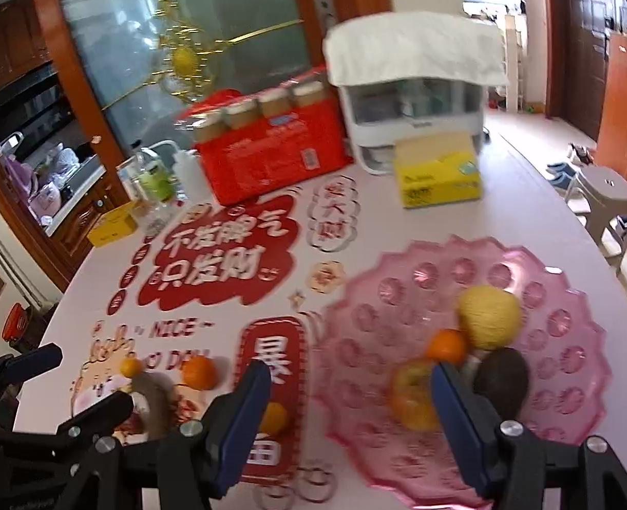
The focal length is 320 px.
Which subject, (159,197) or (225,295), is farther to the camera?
(159,197)

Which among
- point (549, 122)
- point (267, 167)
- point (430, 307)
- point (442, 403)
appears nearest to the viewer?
point (442, 403)

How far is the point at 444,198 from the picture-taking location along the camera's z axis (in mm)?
466

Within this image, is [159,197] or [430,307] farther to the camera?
[159,197]

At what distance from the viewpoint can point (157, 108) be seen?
706 millimetres

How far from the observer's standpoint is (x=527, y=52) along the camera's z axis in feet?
6.551

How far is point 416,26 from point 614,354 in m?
0.549

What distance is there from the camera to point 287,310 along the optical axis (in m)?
0.410

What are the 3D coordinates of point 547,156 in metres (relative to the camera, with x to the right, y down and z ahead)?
(1.657, -0.769, 1.731)

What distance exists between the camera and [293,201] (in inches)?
23.65

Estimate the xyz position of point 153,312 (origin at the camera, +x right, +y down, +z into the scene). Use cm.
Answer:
(-27.8, 9.3, 48.6)

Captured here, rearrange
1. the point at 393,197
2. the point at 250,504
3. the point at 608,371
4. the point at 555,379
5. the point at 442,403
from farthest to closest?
the point at 393,197 > the point at 250,504 > the point at 555,379 > the point at 608,371 > the point at 442,403

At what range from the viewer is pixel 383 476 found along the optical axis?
0.179 metres

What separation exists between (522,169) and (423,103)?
0.237 m

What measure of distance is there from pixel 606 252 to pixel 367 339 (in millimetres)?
1514

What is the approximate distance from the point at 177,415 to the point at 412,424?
0.940ft

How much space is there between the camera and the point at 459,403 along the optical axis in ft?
0.260

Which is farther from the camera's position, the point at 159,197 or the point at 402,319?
the point at 159,197

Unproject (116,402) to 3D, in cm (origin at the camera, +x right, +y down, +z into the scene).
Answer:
(-11.3, 7.8, 13.6)

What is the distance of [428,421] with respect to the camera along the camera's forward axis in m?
0.213

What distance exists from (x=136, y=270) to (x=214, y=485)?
2.137 feet

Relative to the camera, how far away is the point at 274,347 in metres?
0.373

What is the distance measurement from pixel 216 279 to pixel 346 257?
0.704 feet
